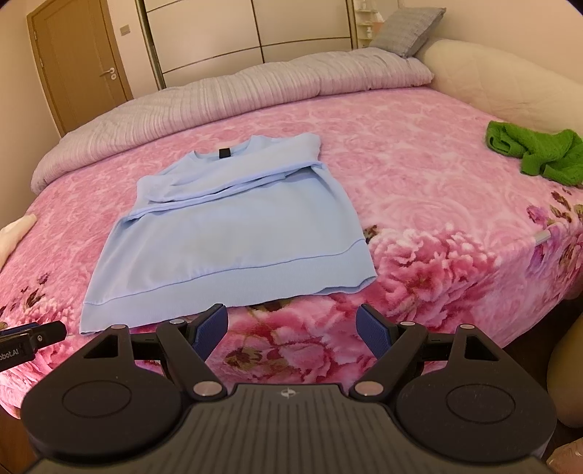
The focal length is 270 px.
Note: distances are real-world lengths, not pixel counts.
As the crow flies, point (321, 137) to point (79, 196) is 0.805m.
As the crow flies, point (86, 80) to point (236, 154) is 2.166m.
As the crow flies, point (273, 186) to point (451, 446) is 0.484m.
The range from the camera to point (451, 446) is 0.035m.
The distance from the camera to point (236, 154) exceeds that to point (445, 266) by 0.361m.
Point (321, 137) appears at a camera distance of 0.665m.
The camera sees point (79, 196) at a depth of 0.706m.
